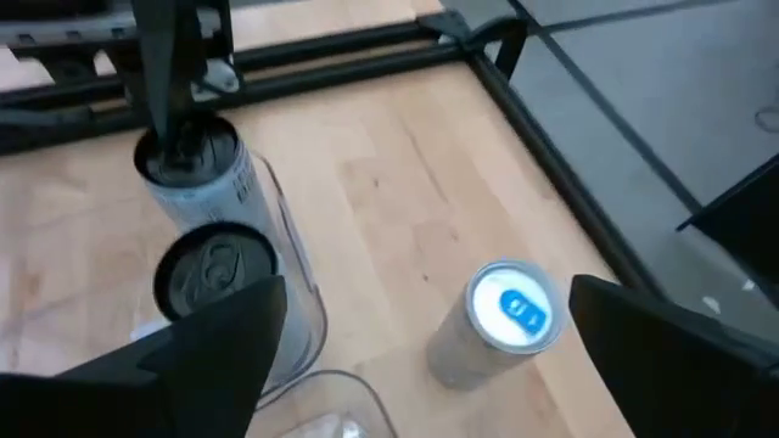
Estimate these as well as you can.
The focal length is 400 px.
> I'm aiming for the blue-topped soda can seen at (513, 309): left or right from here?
right
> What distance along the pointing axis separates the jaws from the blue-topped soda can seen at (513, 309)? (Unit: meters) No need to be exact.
0.08
